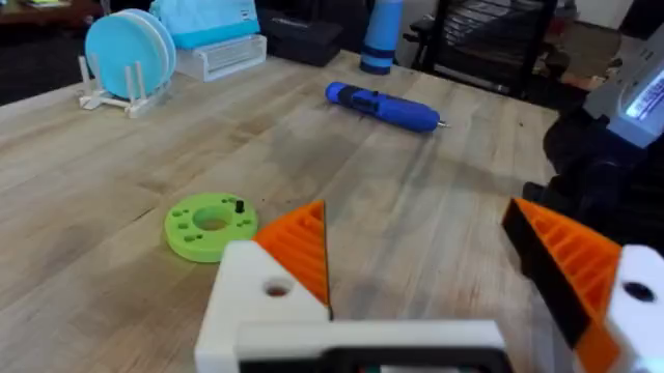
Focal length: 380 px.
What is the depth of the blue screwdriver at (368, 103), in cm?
71.1
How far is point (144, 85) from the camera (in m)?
0.57
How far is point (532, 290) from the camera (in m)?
0.40
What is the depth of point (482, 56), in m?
1.62
